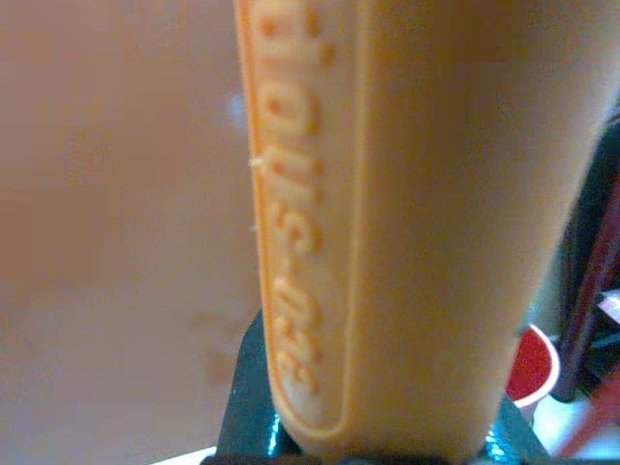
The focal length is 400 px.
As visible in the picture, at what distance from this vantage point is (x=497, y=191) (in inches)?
1.90

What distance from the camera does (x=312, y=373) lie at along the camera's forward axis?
6.7cm

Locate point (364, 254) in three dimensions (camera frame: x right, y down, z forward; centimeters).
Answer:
(0.7, 0.3, 5.3)

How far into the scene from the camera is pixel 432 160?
1.84 inches

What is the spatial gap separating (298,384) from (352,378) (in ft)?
0.037

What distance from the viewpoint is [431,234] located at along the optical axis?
5.0cm

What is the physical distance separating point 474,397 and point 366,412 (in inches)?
0.67

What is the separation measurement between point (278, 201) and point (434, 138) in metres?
0.024

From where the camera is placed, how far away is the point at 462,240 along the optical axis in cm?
5.1

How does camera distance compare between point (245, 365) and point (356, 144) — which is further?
point (245, 365)

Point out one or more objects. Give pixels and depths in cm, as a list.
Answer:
- orange plastic broom handle (387, 223): 5.1 cm

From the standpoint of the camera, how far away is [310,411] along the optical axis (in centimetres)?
6.8

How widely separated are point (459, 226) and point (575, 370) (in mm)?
987

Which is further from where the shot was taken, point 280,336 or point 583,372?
point 583,372

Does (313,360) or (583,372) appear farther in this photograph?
(583,372)

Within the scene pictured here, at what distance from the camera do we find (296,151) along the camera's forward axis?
0.053 meters

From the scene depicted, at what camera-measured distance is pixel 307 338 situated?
2.55 inches

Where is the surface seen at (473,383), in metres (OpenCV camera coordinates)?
(0.025, 0.023, 0.061)
